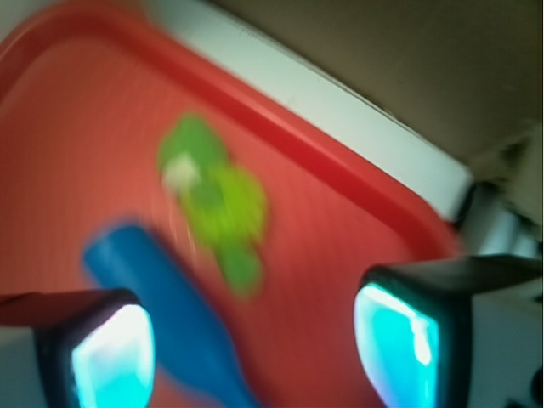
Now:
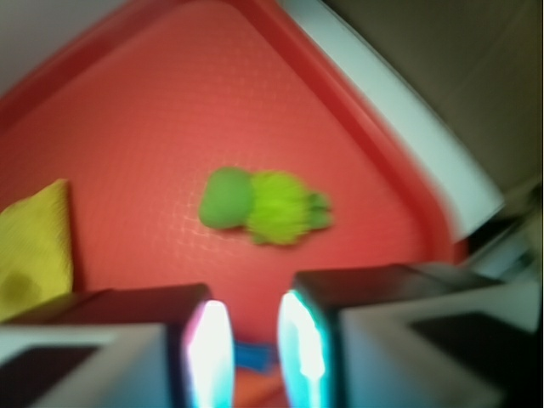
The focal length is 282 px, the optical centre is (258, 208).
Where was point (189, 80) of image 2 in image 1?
[89, 90]
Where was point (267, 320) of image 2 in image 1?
[291, 370]
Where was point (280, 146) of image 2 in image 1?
[242, 151]
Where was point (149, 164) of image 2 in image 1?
[73, 225]
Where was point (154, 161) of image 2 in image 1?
[79, 220]
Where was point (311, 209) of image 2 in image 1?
moved
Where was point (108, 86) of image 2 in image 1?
out of view
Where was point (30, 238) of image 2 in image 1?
out of view
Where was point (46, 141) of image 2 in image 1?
out of view
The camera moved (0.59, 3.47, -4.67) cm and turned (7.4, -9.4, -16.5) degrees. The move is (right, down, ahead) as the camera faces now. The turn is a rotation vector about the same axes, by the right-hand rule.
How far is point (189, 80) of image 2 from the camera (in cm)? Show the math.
Match in image 1: (89, 90)
Lens distortion: too large to triangulate
Depth by eye ≈ 21.1 cm
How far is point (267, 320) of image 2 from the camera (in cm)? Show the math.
Match in image 1: (291, 370)
Lens distortion: small
With the camera's turn undone = (291, 370) rotated by (-7.4, 9.4, 16.5) degrees = (285, 436)
Parallax in y = 436 - 320 = 116 px
Pixels from centre = 436 - 208 = 228 px
Depth = (focal length * move down - pixels from centre * move ahead) / parallax = (282 * 3.47 - 228 * (-4.67)) / 116 = (978.54 - (-1064.76)) / 116 = 2043.3 / 116 = 17.6 cm
